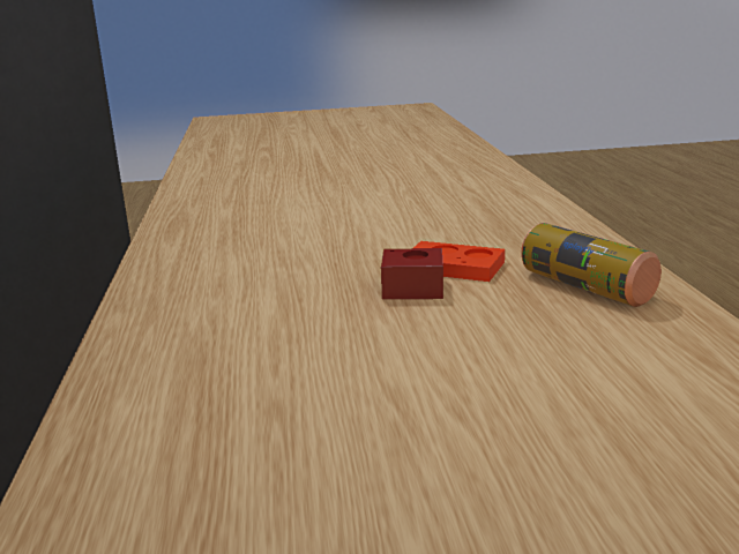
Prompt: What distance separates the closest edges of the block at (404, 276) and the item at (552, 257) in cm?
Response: 8 cm

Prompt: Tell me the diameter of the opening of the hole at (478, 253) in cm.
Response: 3 cm

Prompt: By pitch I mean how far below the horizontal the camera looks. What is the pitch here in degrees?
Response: 21°

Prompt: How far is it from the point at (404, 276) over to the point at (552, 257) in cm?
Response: 15 cm

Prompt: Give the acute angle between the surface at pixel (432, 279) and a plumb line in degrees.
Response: 0°

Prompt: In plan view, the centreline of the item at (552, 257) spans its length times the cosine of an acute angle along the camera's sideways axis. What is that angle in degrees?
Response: 53°

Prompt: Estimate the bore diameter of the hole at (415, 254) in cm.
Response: 3 cm

